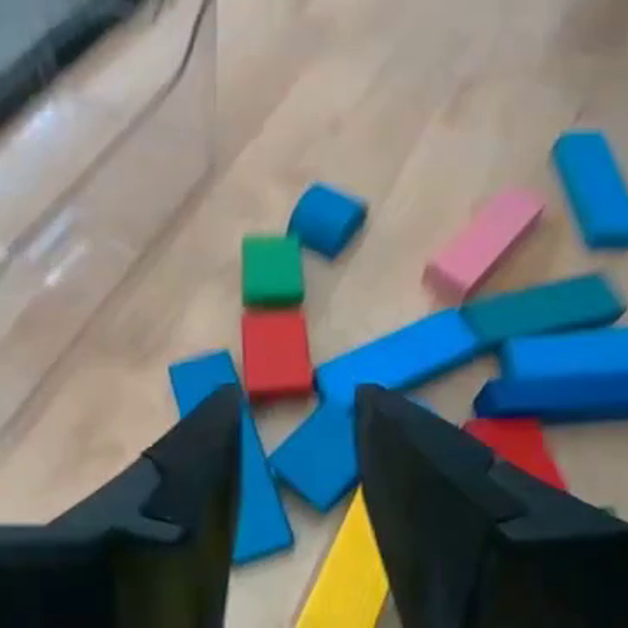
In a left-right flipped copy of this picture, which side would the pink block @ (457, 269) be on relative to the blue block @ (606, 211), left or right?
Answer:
Right
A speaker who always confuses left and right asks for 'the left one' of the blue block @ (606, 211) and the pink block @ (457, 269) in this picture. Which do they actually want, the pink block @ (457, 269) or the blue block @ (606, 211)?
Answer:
The blue block
